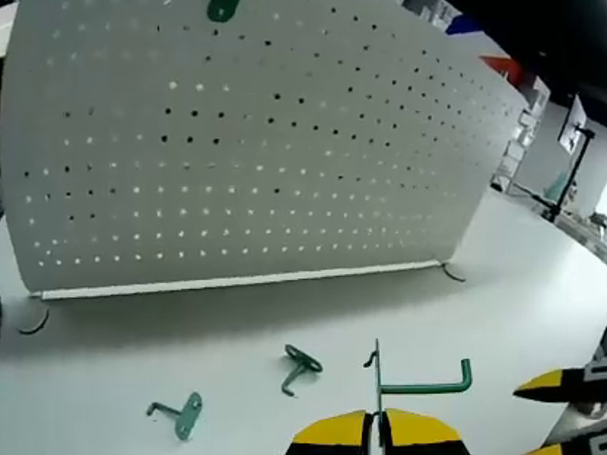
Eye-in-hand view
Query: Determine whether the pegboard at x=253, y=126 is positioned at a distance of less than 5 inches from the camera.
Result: no
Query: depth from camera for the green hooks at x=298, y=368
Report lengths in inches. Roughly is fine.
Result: 11 inches
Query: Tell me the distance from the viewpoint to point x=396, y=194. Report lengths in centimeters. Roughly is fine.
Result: 42 centimeters
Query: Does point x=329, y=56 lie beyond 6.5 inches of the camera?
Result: yes
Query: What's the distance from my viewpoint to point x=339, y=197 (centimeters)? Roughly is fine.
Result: 38 centimeters
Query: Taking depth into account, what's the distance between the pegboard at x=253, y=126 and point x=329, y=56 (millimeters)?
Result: 104 millimeters
